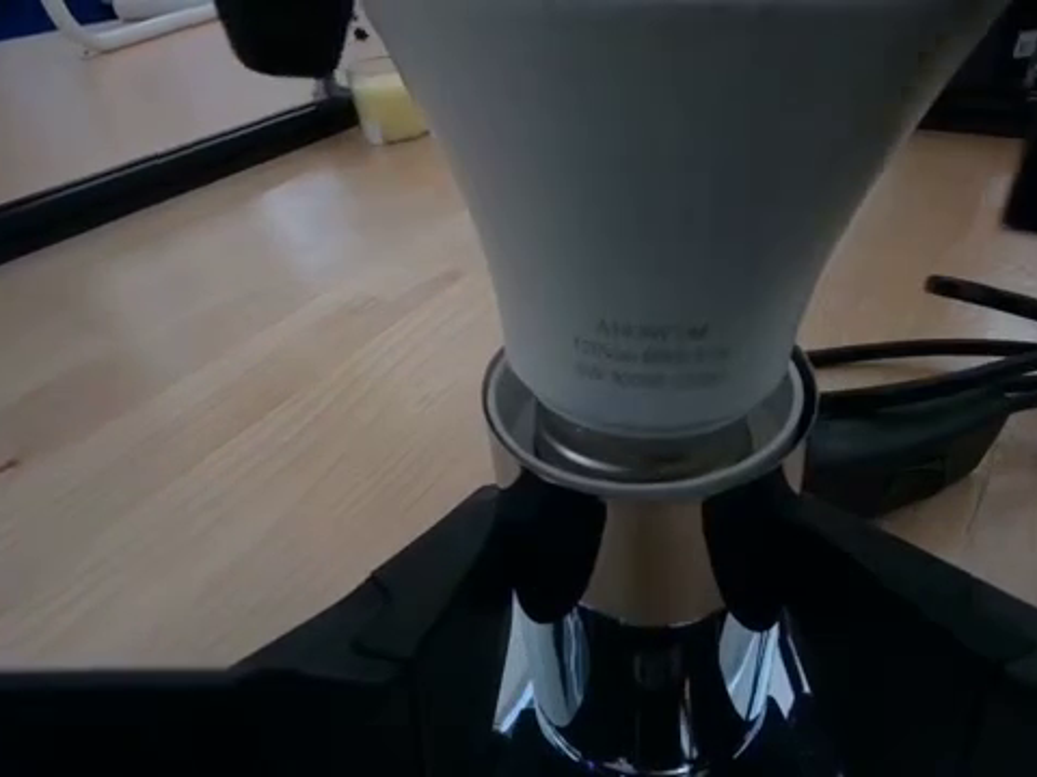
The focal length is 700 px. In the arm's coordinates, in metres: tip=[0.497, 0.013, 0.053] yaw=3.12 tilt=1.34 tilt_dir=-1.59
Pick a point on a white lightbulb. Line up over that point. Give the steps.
White lightbulb: at (636, 195)
Spot straight below the gripper: (630, 705)
Error right in the image ≈ -0.005 m
Error up in the image ≈ -0.028 m (measured in the arm's xy plane; from this camera angle, the point appears above the landing spot)
Image right, in the arm's axes = (cos(yaw), sin(yaw)) = (cos(3.12), sin(3.12)) = (-1.000, 0.022)
Image up, in the arm's axes = (-sin(yaw), cos(yaw)) = (-0.022, -1.000)
Move = error right × image right + error up × image up = -0.005 × (-1.000, 0.022) + (-0.028) × (-0.022, -1.000) = (0.006, 0.028) m
Target = tip + move = (0.497, 0.013) + (0.006, 0.028) = (0.503, 0.041) m
Distance to move = √(0.006² + 0.028²) = 0.029 m
Lined up before the move (within 0.02 m)? 0.029 ≥ 0.02, so no
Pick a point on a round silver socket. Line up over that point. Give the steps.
Round silver socket: at (651, 480)
Spot straight below the gripper: (630, 705)
Error right in the image ≈ -0.002 m
Error up in the image ≈ -0.021 m (measured in the arm's xy plane; from this camera angle, the point appears above the landing spot)
Image right, in the arm's axes = (cos(yaw), sin(yaw)) = (cos(3.12), sin(3.12)) = (-1.000, 0.022)
Image up, in the arm's axes = (-sin(yaw), cos(yaw)) = (-0.022, -1.000)
Move = error right × image right + error up × image up = -0.002 × (-1.000, 0.022) + (-0.021) × (-0.022, -1.000) = (0.002, 0.021) m
Target = tip + move = (0.497, 0.013) + (0.002, 0.021) = (0.499, 0.034) m
Distance to move = √(0.002² + 0.021²) = 0.021 m
Lined up before the move (within 0.02 m)? 0.021 ≥ 0.02, so no
